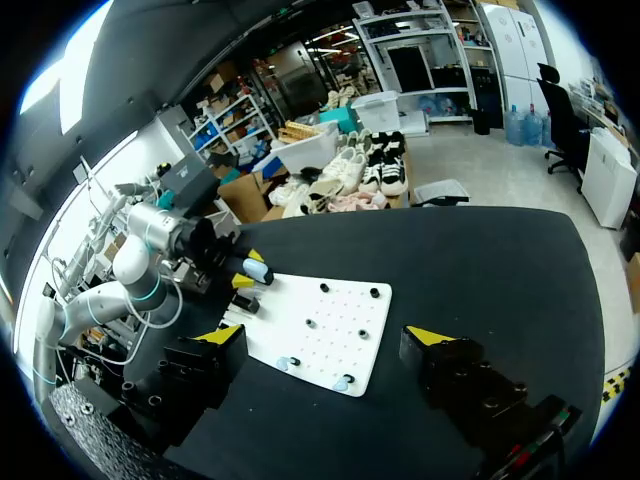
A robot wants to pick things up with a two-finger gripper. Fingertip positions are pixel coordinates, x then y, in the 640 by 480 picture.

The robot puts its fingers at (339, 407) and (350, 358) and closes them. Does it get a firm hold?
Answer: Yes

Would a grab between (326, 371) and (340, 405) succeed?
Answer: No

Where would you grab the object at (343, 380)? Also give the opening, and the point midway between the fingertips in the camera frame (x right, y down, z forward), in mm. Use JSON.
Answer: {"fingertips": [[344, 402], [346, 363]], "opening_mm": 50, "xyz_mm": [25, 157, 215]}

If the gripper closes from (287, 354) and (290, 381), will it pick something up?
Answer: Yes

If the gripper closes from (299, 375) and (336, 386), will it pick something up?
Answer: No

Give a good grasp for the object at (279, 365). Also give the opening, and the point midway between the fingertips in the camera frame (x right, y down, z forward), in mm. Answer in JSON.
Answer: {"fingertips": [[273, 368], [309, 364]], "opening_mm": 57, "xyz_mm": [-45, 155, 249]}

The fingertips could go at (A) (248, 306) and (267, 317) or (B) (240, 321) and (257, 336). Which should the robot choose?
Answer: A

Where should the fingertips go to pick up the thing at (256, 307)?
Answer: [[252, 317], [264, 300]]

